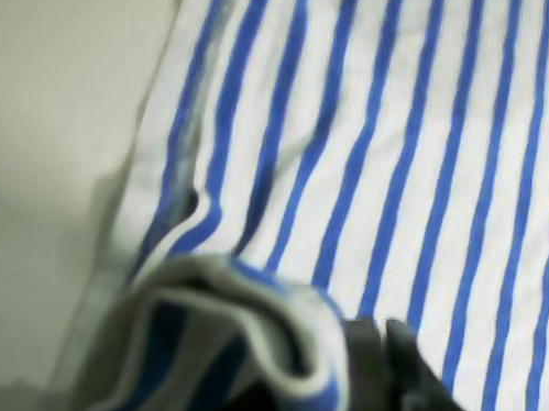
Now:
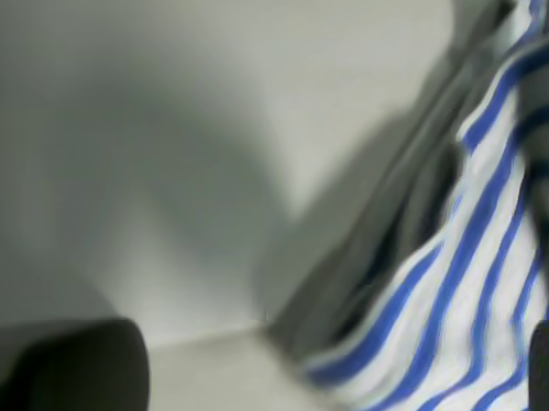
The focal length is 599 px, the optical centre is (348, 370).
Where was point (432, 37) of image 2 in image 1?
[60, 269]
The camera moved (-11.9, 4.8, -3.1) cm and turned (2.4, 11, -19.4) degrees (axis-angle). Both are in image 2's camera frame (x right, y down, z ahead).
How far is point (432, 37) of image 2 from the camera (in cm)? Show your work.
Match in image 1: (60, 269)
Lens distortion: small
Without the rotation = (60, 269) rotated by (-2.4, -11, 19.4) degrees = (-38, 165)
Disparity in x = -38 - 432 = -470 px
Pixels from centre = -38 - 348 = -386 px
Depth = (focal length * move right - pixels from centre * move ahead) / disparity = (599 * (-11.9) - (-386) * (-3.1)) / (-470) = (-7128.1 - 1196.6) / (-470) = -8324.7 / (-470) = 17.7 cm
